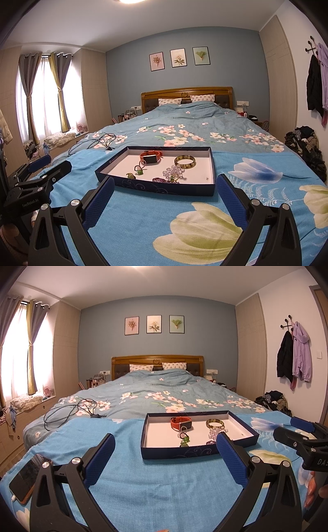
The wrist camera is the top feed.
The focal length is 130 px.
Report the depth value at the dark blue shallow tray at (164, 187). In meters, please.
approximately 0.245 m

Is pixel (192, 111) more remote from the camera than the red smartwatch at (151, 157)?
yes

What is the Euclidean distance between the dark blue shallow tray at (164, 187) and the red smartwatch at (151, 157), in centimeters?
approximately 14.4 cm

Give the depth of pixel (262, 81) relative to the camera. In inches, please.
approximately 66.4 in

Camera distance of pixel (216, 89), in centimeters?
approximately 201.1 cm

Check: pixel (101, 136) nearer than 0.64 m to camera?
no

